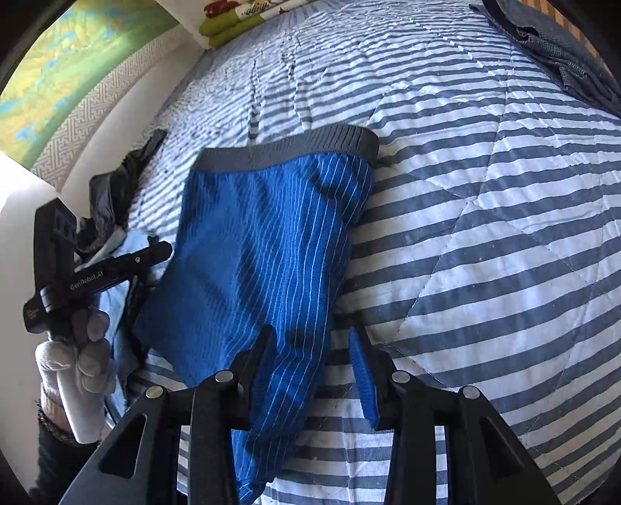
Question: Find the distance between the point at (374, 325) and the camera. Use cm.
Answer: 13.0 centimeters

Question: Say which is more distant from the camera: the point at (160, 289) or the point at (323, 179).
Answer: the point at (160, 289)

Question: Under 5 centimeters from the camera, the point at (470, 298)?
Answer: no

